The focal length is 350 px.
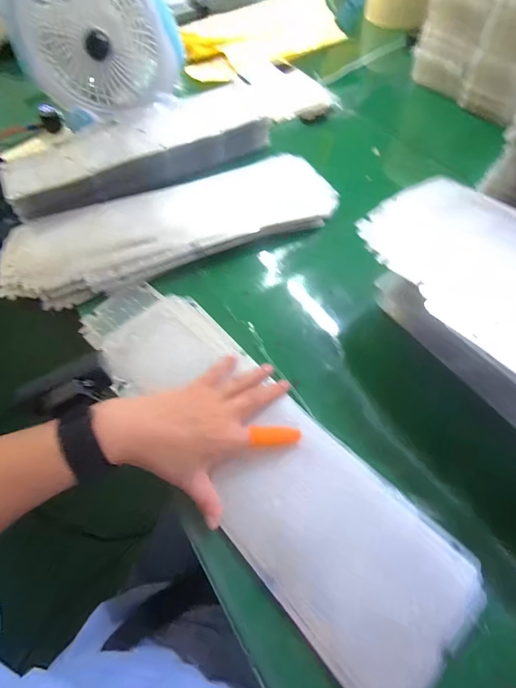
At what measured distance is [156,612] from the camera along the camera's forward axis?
403 millimetres

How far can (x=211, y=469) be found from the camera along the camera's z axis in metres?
0.33

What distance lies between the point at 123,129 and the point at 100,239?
0.21 metres

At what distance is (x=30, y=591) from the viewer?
1.311 feet

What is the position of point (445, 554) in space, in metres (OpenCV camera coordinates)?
(0.159, 0.177, 0.299)

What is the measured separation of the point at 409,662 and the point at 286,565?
0.354 feet

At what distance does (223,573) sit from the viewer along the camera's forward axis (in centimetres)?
32.1

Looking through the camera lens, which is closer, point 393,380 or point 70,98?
point 393,380

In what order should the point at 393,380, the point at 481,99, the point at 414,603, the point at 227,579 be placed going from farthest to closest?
1. the point at 481,99
2. the point at 393,380
3. the point at 227,579
4. the point at 414,603

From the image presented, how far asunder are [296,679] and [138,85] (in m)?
0.86

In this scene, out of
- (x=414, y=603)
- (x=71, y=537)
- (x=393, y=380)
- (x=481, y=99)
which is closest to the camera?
(x=414, y=603)

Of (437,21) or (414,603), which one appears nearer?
(414,603)

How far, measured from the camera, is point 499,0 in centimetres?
49.2

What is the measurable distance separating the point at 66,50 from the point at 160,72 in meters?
0.17

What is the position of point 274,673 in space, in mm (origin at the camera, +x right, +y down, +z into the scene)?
(14, 255, 286)

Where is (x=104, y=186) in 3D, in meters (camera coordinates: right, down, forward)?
(-0.239, -0.248, 0.538)

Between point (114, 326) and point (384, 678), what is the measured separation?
42.5 centimetres

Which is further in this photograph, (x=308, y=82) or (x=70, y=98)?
(x=308, y=82)

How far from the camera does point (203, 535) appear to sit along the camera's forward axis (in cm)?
33.1

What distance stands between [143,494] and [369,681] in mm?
327

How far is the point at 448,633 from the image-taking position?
0.28 metres

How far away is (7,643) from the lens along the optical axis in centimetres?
38.0

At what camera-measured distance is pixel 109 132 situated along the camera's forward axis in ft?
1.84
